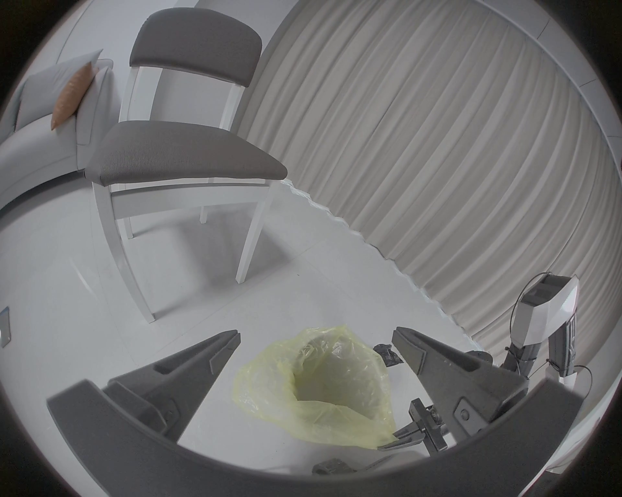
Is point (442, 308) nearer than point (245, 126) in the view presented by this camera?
Yes

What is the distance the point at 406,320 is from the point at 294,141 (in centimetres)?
165.8

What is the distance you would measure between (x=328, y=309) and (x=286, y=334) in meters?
0.234

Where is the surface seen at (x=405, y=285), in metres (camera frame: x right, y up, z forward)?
(0.740, -0.286, 1.193)

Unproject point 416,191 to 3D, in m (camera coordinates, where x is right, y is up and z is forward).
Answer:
(0.782, 0.426, 1.072)

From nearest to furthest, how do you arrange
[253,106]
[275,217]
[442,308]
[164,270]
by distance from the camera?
[164,270] → [275,217] → [442,308] → [253,106]

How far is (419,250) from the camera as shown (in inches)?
46.45

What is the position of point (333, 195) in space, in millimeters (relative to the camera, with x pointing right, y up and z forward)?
(200, 480, 1439)

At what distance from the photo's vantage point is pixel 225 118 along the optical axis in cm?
45.2

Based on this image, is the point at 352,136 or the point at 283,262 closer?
the point at 283,262

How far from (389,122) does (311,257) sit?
113.3 centimetres

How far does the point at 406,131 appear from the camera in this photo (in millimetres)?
968

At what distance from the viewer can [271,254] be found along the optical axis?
788mm

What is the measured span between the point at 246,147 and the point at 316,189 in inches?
44.27

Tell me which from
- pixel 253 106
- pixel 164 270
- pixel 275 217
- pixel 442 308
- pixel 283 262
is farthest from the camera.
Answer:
pixel 253 106

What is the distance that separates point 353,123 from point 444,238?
3.743ft

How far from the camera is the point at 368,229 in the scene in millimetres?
1345

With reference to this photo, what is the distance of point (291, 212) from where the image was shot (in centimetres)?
118.1

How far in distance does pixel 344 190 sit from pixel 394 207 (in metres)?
0.432

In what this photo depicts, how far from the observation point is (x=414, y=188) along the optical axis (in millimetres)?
1063

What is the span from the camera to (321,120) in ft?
4.068

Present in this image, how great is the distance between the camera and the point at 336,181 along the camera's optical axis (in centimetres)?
136.2

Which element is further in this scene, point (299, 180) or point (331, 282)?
point (299, 180)
